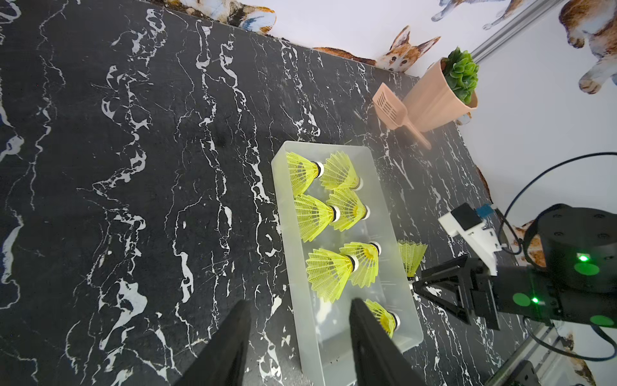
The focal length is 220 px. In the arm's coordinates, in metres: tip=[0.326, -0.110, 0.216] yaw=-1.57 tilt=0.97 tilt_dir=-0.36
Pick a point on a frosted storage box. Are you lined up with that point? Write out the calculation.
Frosted storage box: at (329, 337)
Going straight down, the gripper lands at: (226, 297)
Gap right in the image ≈ 0.147 m
Gap up in the image ≈ -0.050 m
Image right, in the arm's axes = (cos(yaw), sin(yaw)) = (cos(-1.57), sin(-1.57)) = (0.001, -1.000)
Image up, in the arm's axes = (-sin(yaw), cos(yaw)) = (1.000, 0.001)
Move = gap right × image right + gap up × image up = 0.147 × (0.001, -1.000) + (-0.050) × (1.000, 0.001) = (-0.050, -0.147) m
Goal = tip + move = (0.326, -0.110) + (-0.050, -0.147) = (0.276, -0.257) m
Distance to move = √((-0.050)² + (-0.147)²) = 0.155 m
Lined up (within 0.02 m)? 0.155 ≥ 0.02, so no
